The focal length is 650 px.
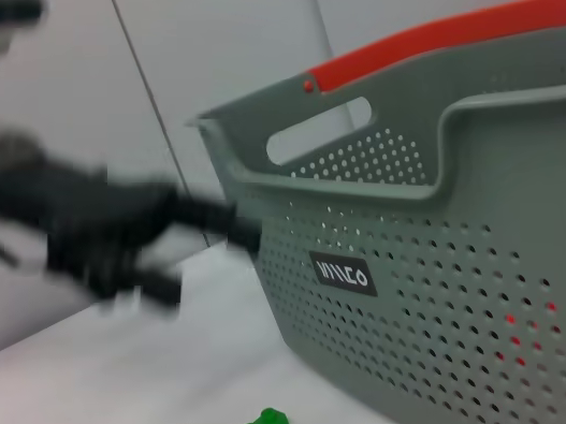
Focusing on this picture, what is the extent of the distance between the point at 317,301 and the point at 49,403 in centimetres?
29.8

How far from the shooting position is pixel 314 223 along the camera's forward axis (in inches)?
14.25

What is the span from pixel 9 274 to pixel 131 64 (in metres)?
0.28

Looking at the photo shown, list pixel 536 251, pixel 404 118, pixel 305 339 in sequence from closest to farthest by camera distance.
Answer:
pixel 536 251 < pixel 305 339 < pixel 404 118

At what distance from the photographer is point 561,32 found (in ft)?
1.51

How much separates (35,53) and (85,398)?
1.250 feet

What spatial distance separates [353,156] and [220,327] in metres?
0.20

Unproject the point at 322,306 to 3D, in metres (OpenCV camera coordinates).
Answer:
(0.024, 0.058, 0.401)

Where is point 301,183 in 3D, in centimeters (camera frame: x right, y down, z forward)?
(1.0, -1.5, 34.5)

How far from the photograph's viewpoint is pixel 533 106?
0.21 metres

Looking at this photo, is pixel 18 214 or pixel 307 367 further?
pixel 307 367

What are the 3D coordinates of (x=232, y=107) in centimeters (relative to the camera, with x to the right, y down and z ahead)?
(-3.9, -8.0, 49.7)

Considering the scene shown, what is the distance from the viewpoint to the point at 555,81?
480 mm

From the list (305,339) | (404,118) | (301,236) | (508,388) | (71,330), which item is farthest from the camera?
(71,330)

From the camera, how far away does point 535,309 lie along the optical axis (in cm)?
25.7

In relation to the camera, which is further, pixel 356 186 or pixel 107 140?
pixel 107 140

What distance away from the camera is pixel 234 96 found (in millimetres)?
817

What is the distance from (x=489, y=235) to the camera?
255 millimetres

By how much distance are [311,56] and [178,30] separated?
0.18 m

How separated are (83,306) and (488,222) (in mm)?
621

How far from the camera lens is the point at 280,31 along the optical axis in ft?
2.72

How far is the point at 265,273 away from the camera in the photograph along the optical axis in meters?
0.47
